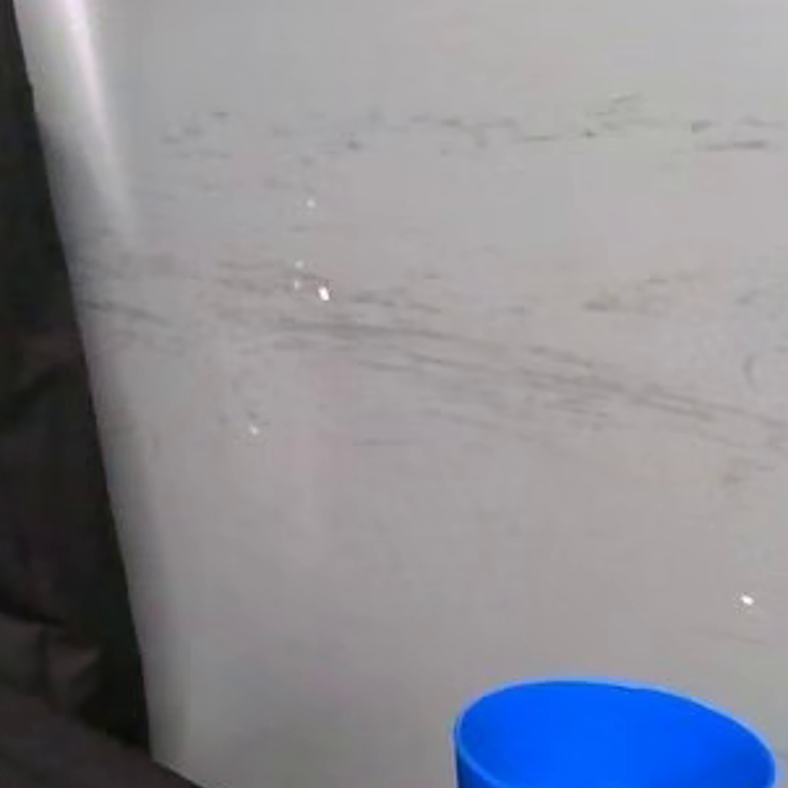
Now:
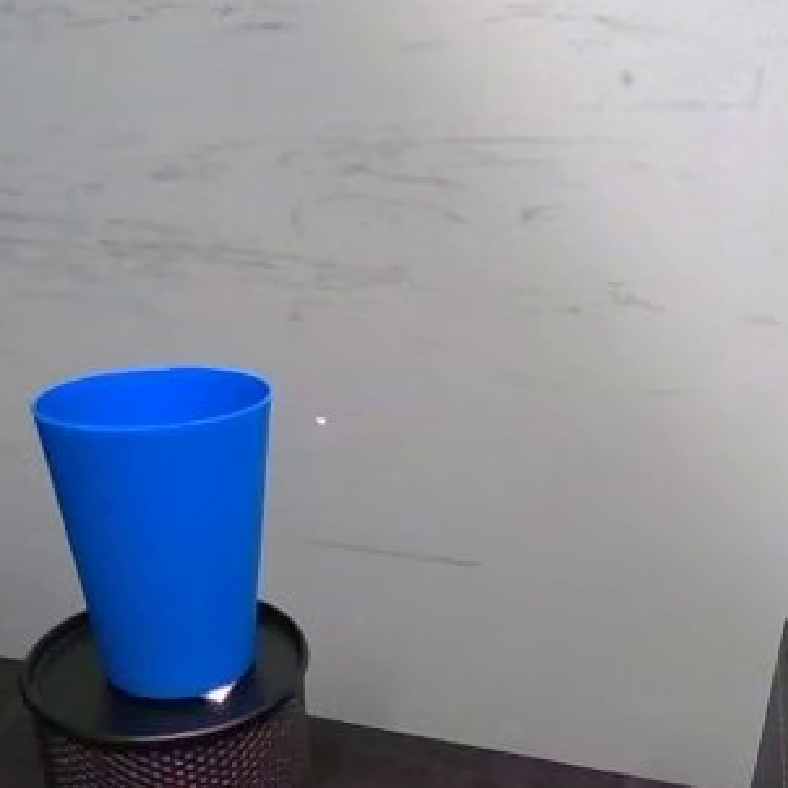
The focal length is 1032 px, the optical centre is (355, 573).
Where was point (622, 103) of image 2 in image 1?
out of view
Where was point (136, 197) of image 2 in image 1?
[564, 326]
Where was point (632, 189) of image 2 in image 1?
out of view
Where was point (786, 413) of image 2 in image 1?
out of view
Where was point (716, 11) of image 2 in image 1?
out of view
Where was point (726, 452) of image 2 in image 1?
out of view
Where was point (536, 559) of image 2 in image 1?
out of view
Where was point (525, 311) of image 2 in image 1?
out of view
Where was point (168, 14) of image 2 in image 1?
[629, 130]
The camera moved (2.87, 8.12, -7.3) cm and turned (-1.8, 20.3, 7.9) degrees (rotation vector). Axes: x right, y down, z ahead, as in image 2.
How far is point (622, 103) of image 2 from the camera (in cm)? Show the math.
Same point in image 1: out of view, so can't triangulate
Depth by eye ≈ 54.1 cm
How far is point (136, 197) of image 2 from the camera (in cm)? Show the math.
Same point in image 1: (564, 326)
Lens distortion: small
Corrected for the turn = (564, 326) rotated by (1.8, -20.3, -7.9) degrees = (157, 291)
Disparity in y = 291 − 197 = 94 px
Pixels from centre = 291 − 573 = -282 px
Depth = (focal length × move down − pixels from centre × move ahead) / disparity = (1032 × 8.12 − (-282) × (-7.3)) / 94 = (8379.84 − 2058.6) / 94 = 6321.24 / 94 = 67.2 cm
